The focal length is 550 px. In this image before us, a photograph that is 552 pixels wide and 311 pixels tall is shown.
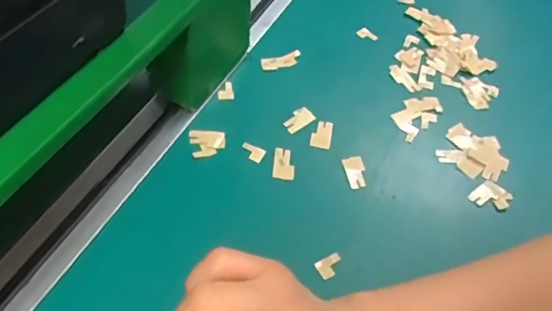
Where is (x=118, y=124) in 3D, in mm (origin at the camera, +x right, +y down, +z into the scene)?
(-116, -23, 402)

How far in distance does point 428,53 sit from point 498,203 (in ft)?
0.519

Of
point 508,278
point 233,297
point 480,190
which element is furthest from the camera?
point 480,190

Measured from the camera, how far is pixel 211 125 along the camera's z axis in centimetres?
43.2

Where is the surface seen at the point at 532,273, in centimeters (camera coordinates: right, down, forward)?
(14.4, 6.6, 31.7)

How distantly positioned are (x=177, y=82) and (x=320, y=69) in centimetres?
13.4

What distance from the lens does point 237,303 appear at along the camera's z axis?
0.757ft

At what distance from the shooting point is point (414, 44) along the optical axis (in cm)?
50.8

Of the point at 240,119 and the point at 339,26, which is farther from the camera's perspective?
the point at 339,26

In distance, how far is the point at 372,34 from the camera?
0.512 metres

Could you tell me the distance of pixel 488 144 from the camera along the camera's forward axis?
1.446 feet

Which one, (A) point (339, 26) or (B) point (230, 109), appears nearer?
(B) point (230, 109)

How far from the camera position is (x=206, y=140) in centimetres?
42.2

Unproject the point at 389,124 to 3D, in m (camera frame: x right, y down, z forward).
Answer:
(0.092, -0.026, 0.450)

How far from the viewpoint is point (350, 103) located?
18.25 inches

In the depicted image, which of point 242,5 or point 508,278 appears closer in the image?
point 508,278

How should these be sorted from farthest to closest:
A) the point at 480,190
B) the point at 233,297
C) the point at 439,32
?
the point at 439,32 → the point at 480,190 → the point at 233,297

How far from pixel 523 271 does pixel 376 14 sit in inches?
11.82

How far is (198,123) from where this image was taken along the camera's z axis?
1.414 ft

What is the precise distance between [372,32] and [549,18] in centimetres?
42.4

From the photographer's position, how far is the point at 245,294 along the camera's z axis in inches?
9.20

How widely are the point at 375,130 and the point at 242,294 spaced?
0.245m
